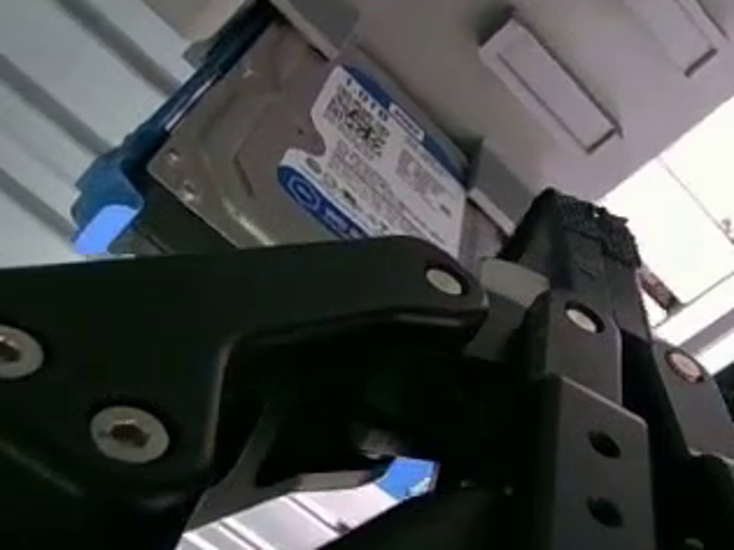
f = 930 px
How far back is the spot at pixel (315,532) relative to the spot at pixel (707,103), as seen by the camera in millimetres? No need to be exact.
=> About 150mm.
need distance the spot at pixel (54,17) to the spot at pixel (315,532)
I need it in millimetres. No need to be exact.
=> Close to 262mm.
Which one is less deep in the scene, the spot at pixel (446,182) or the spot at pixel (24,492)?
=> That's the spot at pixel (24,492).
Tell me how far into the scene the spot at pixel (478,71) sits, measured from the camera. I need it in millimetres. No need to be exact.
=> Maybe 322mm.
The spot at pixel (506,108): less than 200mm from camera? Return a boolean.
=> false
